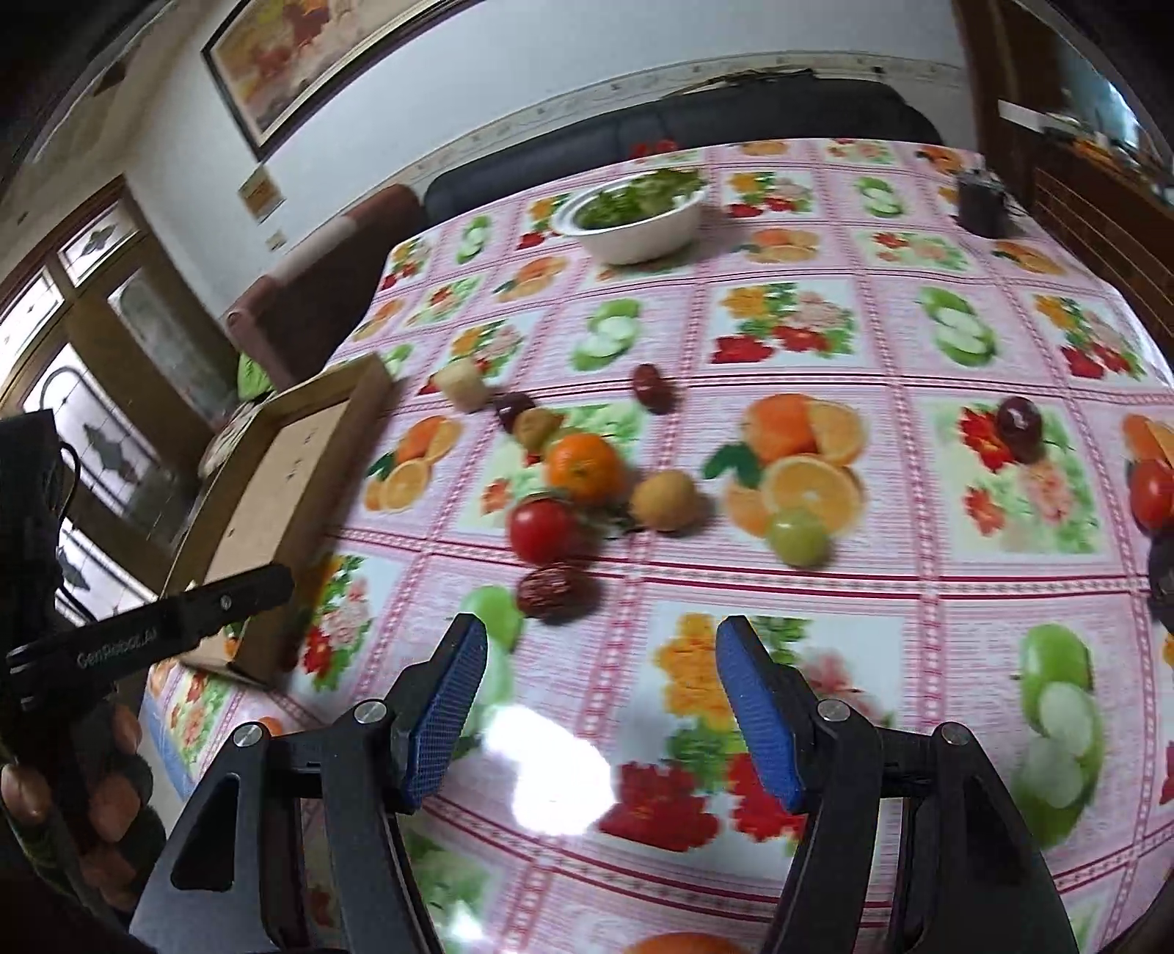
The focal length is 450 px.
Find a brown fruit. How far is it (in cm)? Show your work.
Location: (664, 499)
Edges: (629, 501), (698, 501)
Apparent size = 698 - 629 = 69 px
Physical size ≈ 2.9 cm
Distance = focal length × physical size / apparent size = 450 × 2.9 / 69 = 18.9 cm
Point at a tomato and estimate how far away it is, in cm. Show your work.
Location: (542, 530)
Edges: (509, 543), (575, 516)
Apparent size = √((575 - 509)² + (543 - 516)²) = 71 px
Physical size ≈ 3.1 cm
Distance = focal length × physical size / apparent size = 450 × 3.1 / 71 = 19.6 cm
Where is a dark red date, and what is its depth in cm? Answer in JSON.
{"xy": [554, 590], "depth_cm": 17.8}
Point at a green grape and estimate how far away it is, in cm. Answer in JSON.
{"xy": [799, 536], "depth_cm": 15.7}
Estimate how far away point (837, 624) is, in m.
0.14
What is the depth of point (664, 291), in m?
0.32
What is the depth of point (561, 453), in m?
0.20
